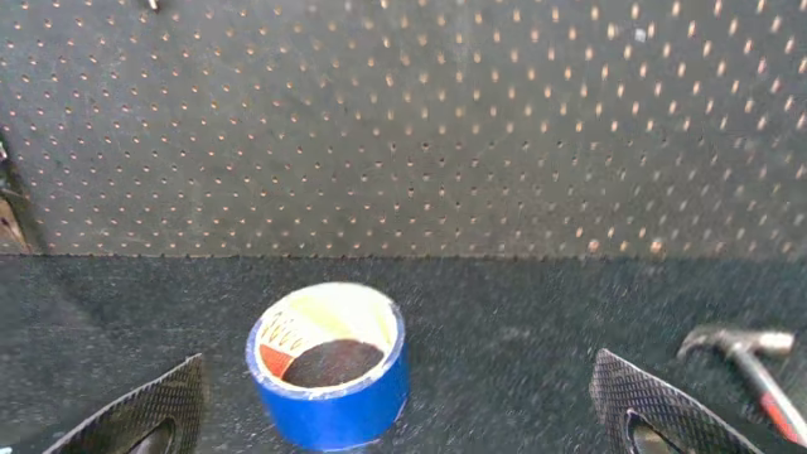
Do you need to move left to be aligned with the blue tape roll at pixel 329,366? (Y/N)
Y
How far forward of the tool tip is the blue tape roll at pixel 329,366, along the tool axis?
5 in
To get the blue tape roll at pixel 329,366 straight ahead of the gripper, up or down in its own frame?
down
